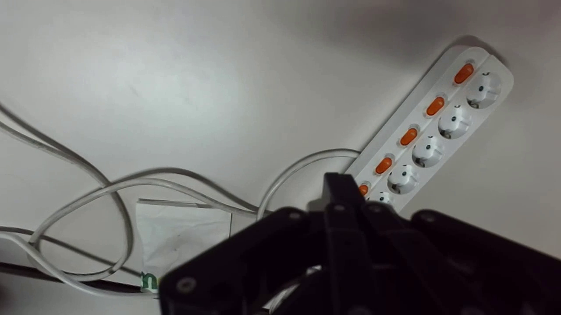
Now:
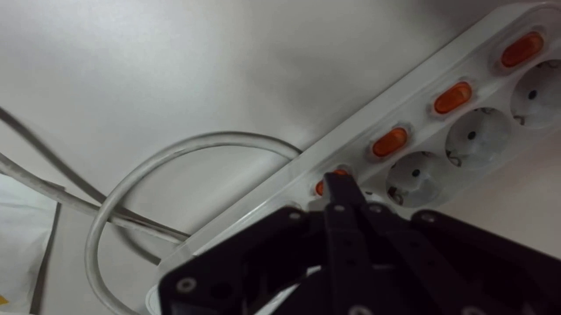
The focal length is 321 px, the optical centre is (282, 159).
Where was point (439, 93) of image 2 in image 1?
[427, 106]
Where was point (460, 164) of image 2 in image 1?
[450, 136]
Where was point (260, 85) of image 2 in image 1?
[329, 123]
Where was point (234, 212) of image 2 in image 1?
hidden
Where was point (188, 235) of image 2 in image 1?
hidden
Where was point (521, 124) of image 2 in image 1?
[476, 108]
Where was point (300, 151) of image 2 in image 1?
[359, 152]
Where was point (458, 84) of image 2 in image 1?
[436, 99]
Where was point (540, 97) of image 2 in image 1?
[485, 88]
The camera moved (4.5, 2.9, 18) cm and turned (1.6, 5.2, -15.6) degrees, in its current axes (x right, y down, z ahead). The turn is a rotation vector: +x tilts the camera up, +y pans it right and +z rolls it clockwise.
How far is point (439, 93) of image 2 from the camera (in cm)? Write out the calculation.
Match in image 1: (427, 106)
Lens distortion: small
With the camera's turn undone = (427, 106) rotated by (-1.6, -5.2, 15.6) degrees = (400, 152)
Parallax in y = 152 - 93 = 59 px
Pixels from centre = 152 - 159 = -7 px
Depth = (focal length * move down - pixels from centre * move ahead) / parallax = (321 * 2.9 - (-7) * 18) / 59 = (930.9 - (-126)) / 59 = 1056.9 / 59 = 17.9 cm
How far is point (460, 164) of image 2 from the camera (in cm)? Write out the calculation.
Match in image 1: (450, 136)
Lens distortion: small
With the camera's turn undone = (450, 136) rotated by (-1.6, -5.2, 15.6) degrees = (414, 186)
Parallax in x = 414 - 460 = -46 px
Pixels from centre = 414 - 282 = 132 px
Depth = (focal length * move right - pixels from centre * move ahead) / parallax = (321 * 4.5 - 132 * 18) / (-46) = (1444.5 - 2376) / (-46) = -931.5 / (-46) = 20.2 cm
